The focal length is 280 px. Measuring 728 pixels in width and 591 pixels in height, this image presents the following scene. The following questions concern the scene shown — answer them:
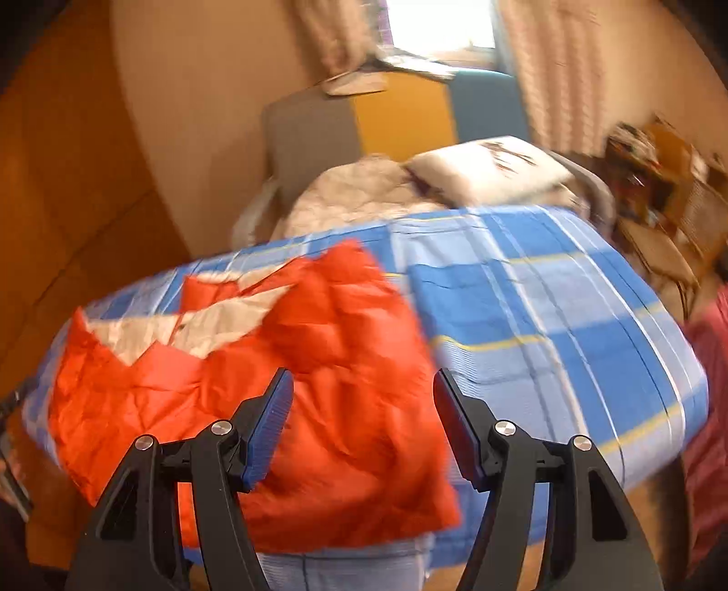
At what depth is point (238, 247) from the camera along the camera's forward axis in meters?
0.749

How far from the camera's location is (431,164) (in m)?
0.789

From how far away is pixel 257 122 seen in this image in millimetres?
1170

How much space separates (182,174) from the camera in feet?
4.339

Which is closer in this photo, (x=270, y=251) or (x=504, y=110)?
(x=270, y=251)

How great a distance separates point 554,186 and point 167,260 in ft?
6.670

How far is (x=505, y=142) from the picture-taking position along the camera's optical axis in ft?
2.594

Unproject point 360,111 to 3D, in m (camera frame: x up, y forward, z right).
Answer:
(0.751, 0.925, -0.017)

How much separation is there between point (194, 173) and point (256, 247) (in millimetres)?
1239

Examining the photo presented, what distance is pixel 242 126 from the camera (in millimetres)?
1175

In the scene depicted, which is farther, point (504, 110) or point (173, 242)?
point (173, 242)

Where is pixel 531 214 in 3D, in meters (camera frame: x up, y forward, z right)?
(0.188, 0.506, 0.354)

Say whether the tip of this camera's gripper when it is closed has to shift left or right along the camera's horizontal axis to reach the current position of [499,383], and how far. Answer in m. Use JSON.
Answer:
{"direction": "right", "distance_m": 0.138}

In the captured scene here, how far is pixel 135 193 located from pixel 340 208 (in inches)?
52.17

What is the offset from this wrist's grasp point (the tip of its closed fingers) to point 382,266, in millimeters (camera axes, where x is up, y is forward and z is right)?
(96, 324, 28)

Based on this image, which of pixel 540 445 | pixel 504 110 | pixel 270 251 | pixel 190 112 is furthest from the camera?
pixel 190 112

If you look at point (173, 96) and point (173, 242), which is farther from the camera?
point (173, 242)

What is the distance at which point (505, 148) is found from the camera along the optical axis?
76.4 centimetres

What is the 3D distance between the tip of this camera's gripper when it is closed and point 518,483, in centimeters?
8.7

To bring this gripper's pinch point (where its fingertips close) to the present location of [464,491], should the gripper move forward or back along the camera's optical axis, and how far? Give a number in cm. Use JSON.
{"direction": "forward", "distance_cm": 5.8}

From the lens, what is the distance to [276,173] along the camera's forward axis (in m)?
1.047

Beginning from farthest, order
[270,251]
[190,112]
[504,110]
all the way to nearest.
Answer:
[190,112] → [504,110] → [270,251]

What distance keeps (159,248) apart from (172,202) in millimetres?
323

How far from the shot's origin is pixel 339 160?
1.022 metres

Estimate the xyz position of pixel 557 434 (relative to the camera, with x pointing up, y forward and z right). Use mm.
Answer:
(-124, 201, 182)

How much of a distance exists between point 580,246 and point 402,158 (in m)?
0.808

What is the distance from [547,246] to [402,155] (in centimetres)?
78.2
